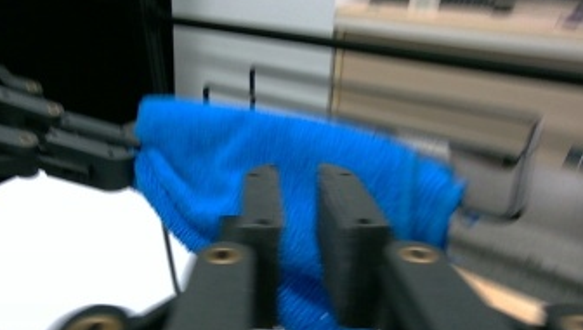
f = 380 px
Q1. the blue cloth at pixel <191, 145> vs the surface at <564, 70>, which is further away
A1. the surface at <564, 70>

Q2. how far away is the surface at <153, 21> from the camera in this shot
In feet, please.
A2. approximately 5.0 feet

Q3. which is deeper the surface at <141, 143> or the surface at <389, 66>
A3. the surface at <389, 66>

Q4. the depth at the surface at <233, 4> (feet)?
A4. approximately 5.2 feet

